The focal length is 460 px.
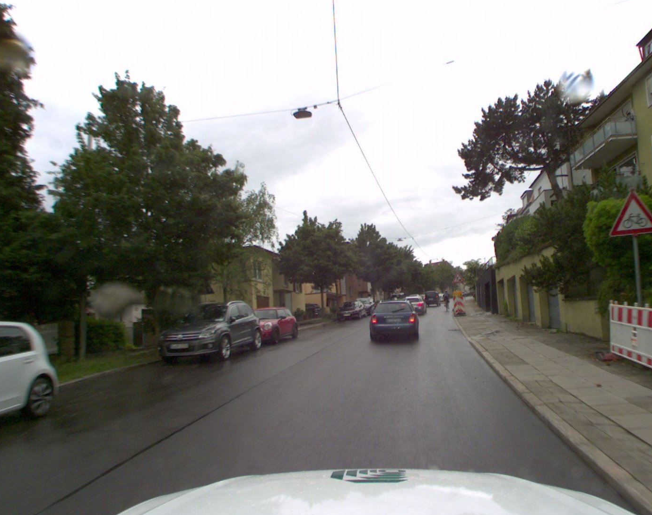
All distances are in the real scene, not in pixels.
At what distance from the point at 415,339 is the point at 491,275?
1607cm

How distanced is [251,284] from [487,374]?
25.6 metres

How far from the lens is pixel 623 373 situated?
6.59m

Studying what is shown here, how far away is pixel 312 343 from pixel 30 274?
8283 millimetres

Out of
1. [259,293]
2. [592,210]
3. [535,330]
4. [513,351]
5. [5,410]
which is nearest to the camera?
[5,410]

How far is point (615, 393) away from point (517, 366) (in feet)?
8.63

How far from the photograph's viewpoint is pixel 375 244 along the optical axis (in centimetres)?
5730

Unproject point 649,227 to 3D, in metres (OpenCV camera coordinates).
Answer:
(5.52, -0.50, 7.41)

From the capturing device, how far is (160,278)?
14856 millimetres

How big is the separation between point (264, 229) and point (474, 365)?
75.6ft

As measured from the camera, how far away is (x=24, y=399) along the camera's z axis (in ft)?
22.0

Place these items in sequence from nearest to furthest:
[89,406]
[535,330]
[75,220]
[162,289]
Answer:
[89,406] → [535,330] → [75,220] → [162,289]

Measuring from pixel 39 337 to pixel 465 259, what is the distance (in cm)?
6086

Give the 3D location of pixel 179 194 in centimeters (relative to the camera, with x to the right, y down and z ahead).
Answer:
(-409, -172, 1367)

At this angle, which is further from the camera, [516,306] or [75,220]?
[516,306]

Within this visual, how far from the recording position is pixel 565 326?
13.9 m

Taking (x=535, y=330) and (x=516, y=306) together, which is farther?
(x=516, y=306)

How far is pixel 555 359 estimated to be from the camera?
27.5 feet

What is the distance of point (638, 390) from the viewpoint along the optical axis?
18.4 feet

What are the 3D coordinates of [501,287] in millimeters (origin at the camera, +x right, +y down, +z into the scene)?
(11323, 1926, 28299)

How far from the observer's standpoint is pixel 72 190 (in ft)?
44.2

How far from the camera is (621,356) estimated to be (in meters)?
7.82

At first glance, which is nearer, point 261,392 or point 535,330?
point 261,392
